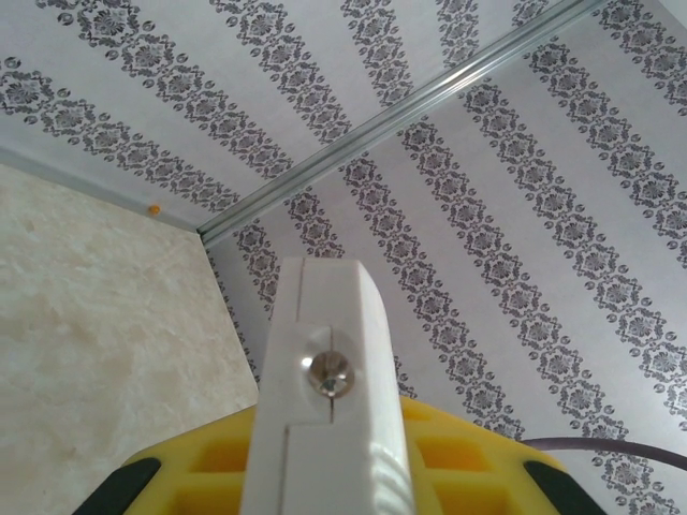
Question: please estimate depth for the spot at (x=539, y=72)
Measure in millimetres.
Answer: 770 mm

Question: What is the direct line distance between the spot at (x=604, y=134) and the spot at (x=276, y=134) (millimetres)?
Answer: 569 mm

Question: the spot at (x=86, y=322) vs the spot at (x=604, y=134), which is further away
Answer: the spot at (x=604, y=134)

Question: What depth does the camera see the spot at (x=276, y=134) at (millimetres)?
Answer: 748 mm

Question: From where this photo was taken, how far away is the spot at (x=248, y=390) (millimetres)?
Answer: 723 mm

Question: Where along the depth axis is the spot at (x=432, y=488), counting from the camera (millimetres)?
Answer: 57 mm

Question: Give me the range from the camera to the spot at (x=130, y=172). Measure in millimetres.
Answer: 669 mm

